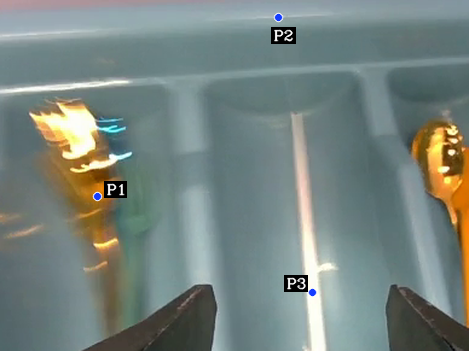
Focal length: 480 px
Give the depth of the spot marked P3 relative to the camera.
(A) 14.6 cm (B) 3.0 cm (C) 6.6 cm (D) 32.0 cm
D
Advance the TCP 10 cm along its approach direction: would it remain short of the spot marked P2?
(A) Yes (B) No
A
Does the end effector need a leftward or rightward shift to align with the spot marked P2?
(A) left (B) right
A
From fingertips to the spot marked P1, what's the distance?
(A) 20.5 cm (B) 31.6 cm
A
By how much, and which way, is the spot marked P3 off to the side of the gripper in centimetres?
Right: 0.9 cm.
